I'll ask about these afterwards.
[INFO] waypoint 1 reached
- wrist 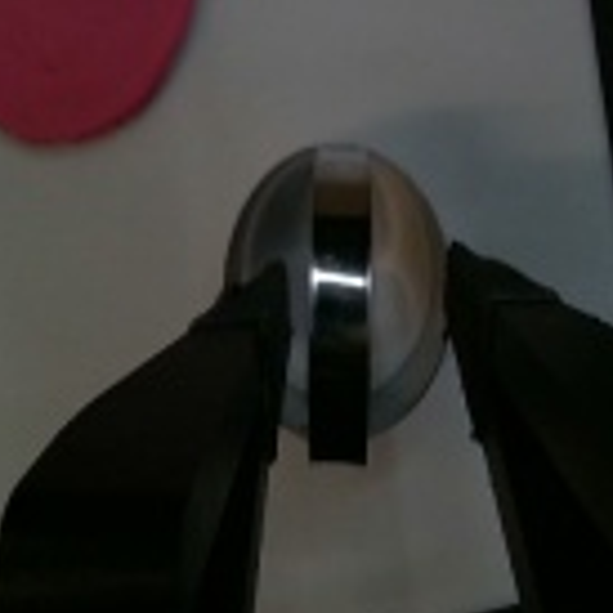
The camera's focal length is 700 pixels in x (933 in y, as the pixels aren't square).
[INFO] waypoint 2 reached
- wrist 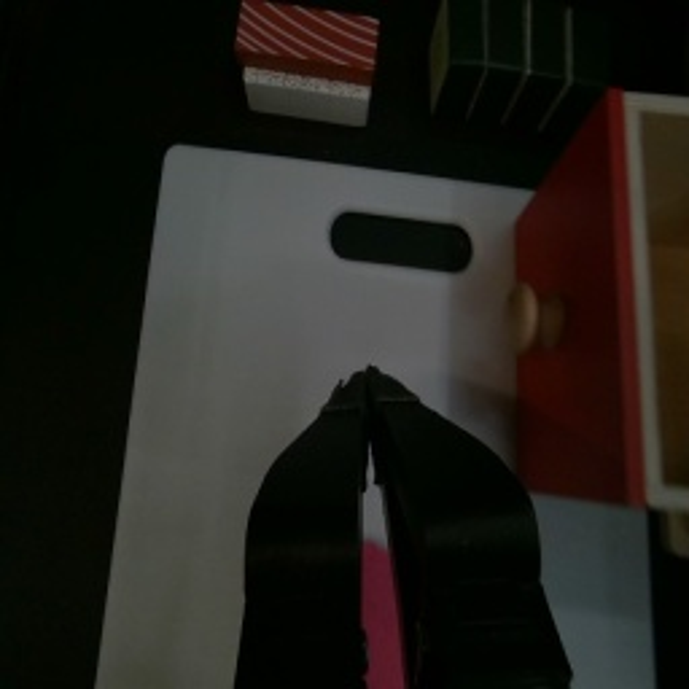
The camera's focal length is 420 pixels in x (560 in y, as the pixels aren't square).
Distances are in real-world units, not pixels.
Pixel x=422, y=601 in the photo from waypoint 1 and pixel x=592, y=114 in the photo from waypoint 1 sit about 4.5 in from each other.
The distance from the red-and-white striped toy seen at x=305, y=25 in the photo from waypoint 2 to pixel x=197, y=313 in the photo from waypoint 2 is 4.8 in.
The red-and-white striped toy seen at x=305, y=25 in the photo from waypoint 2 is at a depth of 8.3 in.
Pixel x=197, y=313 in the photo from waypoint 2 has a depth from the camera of 8.3 in.
